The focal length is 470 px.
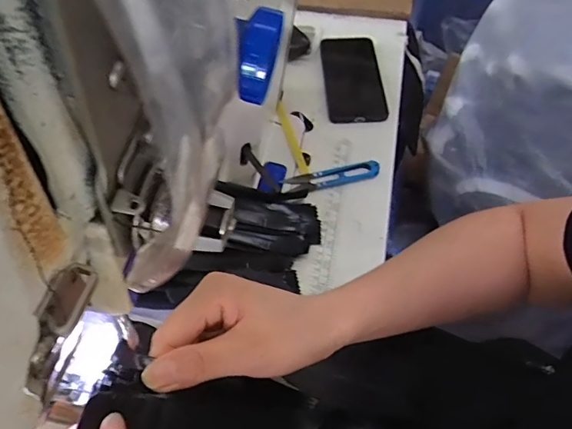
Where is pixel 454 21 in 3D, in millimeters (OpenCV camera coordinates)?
(396, -453, 1105)

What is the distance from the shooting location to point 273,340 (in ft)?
0.872

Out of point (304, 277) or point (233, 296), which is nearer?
point (233, 296)

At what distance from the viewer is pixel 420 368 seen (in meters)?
0.487

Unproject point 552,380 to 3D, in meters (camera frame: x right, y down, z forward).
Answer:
(0.261, 0.163, 0.463)

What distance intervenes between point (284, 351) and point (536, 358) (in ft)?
1.207

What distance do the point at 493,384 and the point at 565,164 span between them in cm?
26.3

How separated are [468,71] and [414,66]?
7.6 cm

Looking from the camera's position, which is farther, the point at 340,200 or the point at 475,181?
the point at 475,181

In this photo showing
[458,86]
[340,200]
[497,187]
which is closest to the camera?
[340,200]

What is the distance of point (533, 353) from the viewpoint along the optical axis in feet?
1.701

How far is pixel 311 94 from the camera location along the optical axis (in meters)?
0.644

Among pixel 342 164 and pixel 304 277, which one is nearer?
pixel 304 277

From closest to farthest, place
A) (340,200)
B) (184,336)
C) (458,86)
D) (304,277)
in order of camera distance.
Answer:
1. (184,336)
2. (304,277)
3. (340,200)
4. (458,86)

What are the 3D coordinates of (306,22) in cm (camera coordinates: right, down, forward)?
(3.2, -29.7, 73.1)

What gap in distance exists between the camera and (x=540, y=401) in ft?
1.502

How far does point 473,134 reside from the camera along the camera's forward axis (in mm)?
645

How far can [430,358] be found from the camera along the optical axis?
496 millimetres

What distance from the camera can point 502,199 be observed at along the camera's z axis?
60.8cm

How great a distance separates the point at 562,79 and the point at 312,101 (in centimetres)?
29.5

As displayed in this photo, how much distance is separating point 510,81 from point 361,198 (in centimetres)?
24.6

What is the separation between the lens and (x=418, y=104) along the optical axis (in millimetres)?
717

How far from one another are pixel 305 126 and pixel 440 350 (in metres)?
0.311
